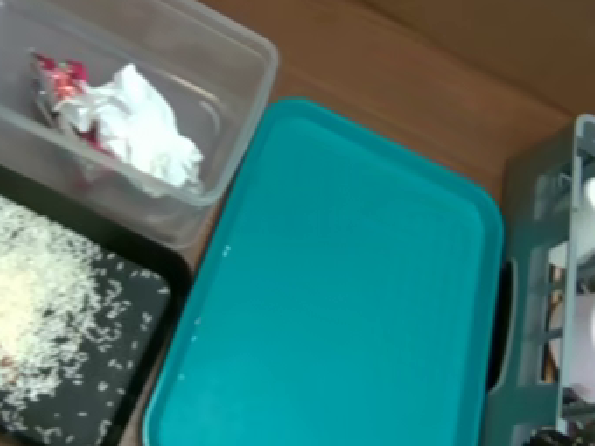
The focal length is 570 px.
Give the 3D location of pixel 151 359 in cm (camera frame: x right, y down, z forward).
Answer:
(-12.2, 11.4, 46.1)

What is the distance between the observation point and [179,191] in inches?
16.95

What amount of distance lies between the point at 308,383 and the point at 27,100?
0.368 meters

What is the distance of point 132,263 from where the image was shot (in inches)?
19.22

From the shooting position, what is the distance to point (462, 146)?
2.361 feet

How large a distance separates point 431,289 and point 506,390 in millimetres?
123

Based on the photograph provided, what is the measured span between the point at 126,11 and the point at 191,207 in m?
0.227

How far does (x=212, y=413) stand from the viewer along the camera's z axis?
1.536 ft

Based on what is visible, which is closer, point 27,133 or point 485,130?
point 27,133

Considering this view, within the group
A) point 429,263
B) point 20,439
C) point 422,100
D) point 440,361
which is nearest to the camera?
point 20,439

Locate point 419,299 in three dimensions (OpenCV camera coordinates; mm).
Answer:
(125, 81, 599)

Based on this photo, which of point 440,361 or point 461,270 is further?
point 461,270

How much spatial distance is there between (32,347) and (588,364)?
497 mm

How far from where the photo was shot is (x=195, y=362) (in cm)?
47.9

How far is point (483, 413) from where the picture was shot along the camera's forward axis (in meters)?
0.561

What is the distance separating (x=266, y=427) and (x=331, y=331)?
4.41 inches

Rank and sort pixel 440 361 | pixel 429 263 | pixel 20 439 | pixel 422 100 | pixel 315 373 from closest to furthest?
pixel 20 439 < pixel 315 373 < pixel 440 361 < pixel 429 263 < pixel 422 100

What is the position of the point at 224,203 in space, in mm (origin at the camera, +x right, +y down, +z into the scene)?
(-71, -18, 547)

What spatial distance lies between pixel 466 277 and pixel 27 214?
451 millimetres

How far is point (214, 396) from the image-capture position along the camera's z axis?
0.475 metres

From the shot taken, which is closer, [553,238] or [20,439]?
[20,439]

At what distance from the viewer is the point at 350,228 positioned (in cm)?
60.1

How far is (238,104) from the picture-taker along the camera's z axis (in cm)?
59.5
